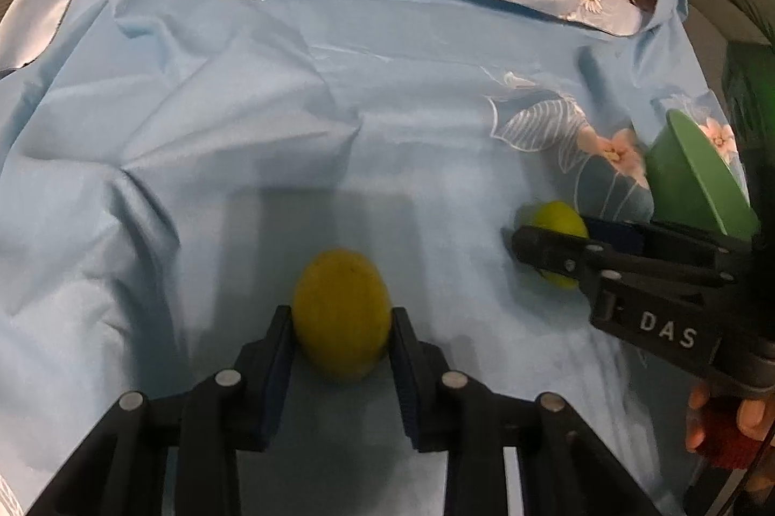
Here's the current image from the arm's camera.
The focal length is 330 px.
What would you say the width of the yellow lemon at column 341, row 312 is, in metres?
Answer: 0.033 metres
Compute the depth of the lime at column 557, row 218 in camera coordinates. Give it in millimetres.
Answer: 137 millimetres
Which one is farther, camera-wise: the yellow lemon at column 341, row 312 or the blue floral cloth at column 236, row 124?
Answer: The blue floral cloth
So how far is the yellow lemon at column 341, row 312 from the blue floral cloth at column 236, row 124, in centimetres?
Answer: 9.3 centimetres
